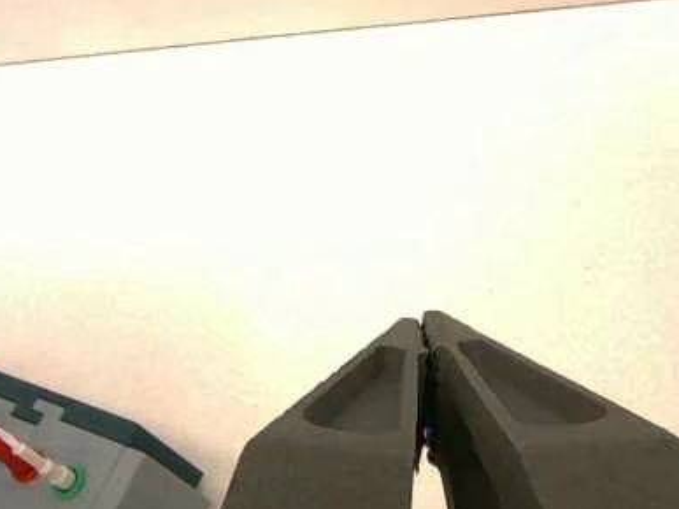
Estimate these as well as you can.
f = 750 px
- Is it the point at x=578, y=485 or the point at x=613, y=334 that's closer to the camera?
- The point at x=578, y=485
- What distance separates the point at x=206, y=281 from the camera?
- About 0.464 m
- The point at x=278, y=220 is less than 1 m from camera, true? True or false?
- True
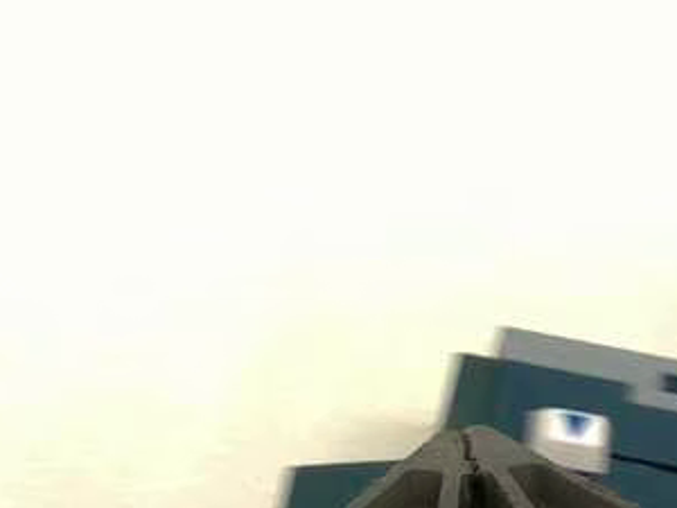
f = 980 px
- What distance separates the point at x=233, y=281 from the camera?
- About 0.372 m
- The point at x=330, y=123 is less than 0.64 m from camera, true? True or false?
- True
